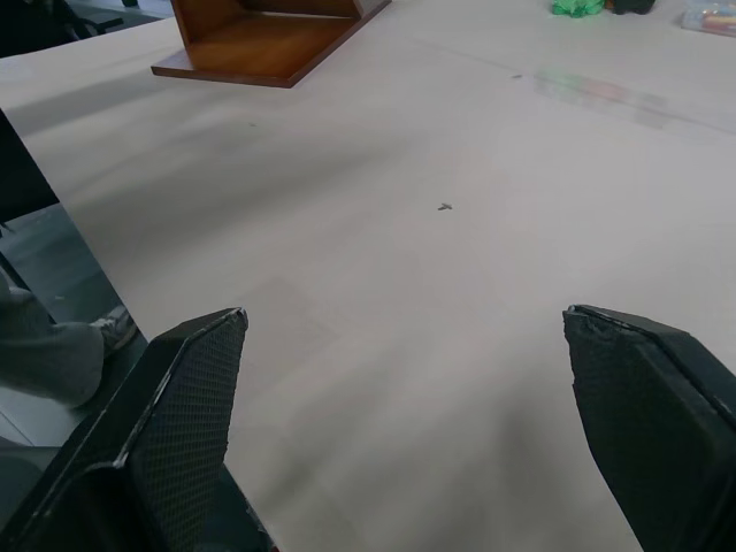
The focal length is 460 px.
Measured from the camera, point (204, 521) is 7.3 centimeters away.
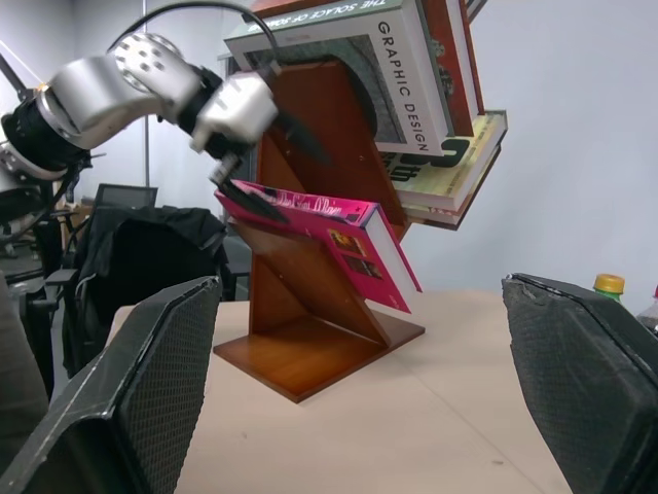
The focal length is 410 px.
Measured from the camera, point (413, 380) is 48.5 centimeters away.
